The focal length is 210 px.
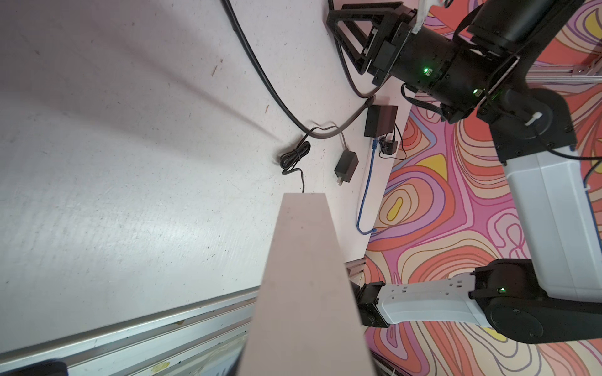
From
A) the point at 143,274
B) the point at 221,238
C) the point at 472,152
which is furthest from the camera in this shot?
the point at 472,152

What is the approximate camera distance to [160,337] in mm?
207

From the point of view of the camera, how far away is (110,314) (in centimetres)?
16.8

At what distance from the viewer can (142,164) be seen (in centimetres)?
16.0

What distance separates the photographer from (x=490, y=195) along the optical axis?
676 millimetres

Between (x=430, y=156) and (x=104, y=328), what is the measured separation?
91.3 centimetres

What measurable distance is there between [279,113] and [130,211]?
0.17 metres

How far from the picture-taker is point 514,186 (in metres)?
0.25

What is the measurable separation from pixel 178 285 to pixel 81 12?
0.676ft

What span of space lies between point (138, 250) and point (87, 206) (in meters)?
0.05

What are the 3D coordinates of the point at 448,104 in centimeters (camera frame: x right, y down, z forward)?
(18.5, -9.5, 26.8)

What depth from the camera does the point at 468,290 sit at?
0.34 m

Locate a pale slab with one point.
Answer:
(306, 276)

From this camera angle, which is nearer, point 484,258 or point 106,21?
point 106,21

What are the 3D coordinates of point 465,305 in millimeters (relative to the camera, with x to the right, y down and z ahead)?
(265, 185, 342)

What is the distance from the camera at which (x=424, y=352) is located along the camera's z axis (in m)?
0.69

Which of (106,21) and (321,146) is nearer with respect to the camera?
(106,21)

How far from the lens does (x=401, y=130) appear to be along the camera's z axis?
29.78 inches
